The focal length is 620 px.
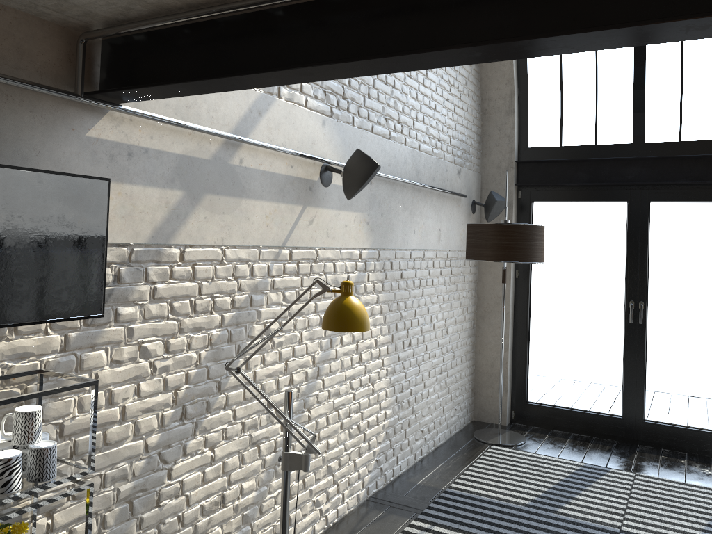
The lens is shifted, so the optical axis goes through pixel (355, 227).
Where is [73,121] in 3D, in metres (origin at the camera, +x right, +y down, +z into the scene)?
(-1.00, -0.37, 2.18)

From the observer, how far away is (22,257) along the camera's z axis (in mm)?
1624

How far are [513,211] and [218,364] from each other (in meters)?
4.04

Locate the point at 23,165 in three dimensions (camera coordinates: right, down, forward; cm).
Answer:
(-109, -20, 202)

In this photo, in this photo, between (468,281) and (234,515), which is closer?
(234,515)

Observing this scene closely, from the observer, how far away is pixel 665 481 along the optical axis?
4.74 m

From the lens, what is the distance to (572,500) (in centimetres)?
431

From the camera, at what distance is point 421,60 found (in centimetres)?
164

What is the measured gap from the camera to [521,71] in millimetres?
6148

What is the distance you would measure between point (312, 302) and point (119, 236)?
1437 mm

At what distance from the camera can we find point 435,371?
5.30 m

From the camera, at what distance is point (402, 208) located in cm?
464

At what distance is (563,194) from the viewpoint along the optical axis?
6.04 metres

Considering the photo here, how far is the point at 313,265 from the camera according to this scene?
357 cm

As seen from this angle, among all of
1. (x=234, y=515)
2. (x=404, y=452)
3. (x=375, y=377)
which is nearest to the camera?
(x=234, y=515)

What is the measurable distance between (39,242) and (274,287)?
166cm

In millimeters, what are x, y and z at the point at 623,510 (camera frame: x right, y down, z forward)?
(1820, 1927, 4189)

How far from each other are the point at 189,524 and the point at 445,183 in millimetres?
3525

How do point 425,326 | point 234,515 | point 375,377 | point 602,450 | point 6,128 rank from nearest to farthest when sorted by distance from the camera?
point 6,128, point 234,515, point 375,377, point 425,326, point 602,450

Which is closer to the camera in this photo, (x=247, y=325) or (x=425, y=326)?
(x=247, y=325)

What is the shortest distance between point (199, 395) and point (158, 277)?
23.9 inches

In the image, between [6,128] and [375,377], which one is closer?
[6,128]

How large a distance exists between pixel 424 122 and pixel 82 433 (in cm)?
353
